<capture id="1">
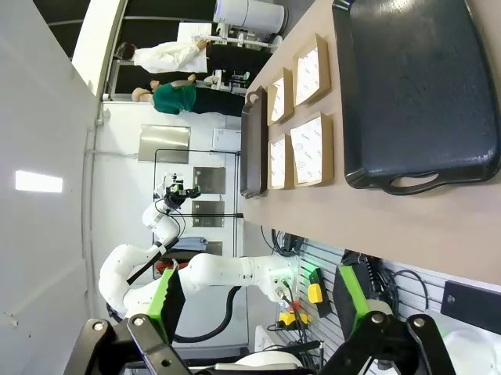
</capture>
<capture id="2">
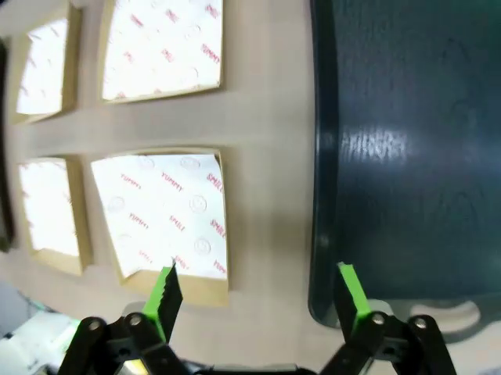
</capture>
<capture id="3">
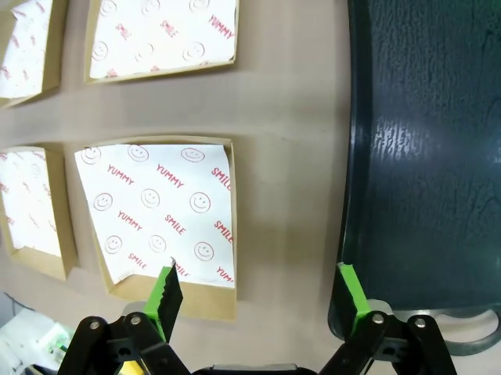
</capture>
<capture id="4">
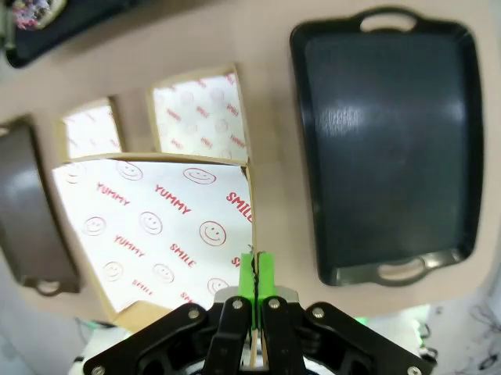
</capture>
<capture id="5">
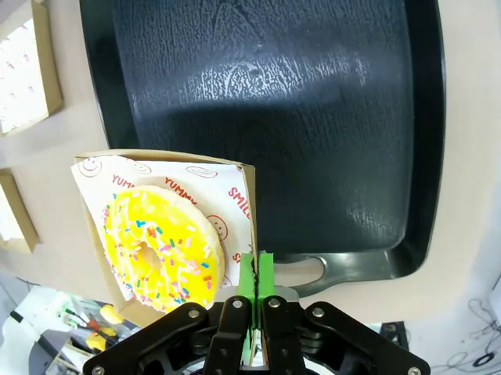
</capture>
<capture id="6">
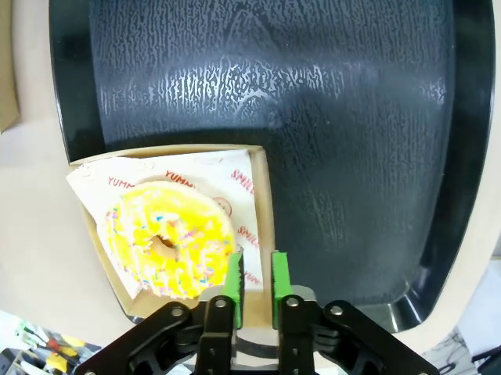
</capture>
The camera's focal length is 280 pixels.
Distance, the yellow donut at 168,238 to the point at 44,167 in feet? 0.5 feet
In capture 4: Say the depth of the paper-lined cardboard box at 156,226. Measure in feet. 0.5 feet
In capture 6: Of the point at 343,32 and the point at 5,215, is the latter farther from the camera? Yes
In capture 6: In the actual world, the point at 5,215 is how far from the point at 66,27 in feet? 0.8 feet
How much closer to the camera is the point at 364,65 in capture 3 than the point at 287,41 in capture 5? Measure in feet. 0.1 feet
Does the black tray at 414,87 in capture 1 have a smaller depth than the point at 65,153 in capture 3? No
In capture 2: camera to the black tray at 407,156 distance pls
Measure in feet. 0.7 feet
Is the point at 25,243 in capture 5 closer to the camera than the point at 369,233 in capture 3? No
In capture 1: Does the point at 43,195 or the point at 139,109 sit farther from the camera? The point at 139,109
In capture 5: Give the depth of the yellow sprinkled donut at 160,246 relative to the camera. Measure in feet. 0.5 feet
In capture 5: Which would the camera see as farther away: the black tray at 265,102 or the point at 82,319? The point at 82,319
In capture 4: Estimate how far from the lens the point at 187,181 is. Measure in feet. 0.5 feet
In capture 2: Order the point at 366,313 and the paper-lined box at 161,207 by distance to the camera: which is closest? The point at 366,313
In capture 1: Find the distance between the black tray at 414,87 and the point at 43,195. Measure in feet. 9.9 feet
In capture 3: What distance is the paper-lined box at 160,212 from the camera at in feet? 0.8 feet
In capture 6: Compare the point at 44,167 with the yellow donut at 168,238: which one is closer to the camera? The yellow donut at 168,238
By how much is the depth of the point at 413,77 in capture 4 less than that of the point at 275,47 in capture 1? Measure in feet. 8.6 feet
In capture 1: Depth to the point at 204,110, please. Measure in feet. 9.7 feet
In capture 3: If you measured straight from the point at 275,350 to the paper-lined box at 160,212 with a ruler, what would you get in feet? 0.6 feet
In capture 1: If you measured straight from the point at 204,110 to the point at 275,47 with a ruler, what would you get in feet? 3.6 feet
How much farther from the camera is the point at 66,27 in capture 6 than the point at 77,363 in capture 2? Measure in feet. 0.2 feet
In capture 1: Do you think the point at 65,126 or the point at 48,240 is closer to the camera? The point at 48,240
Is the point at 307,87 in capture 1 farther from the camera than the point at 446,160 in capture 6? Yes
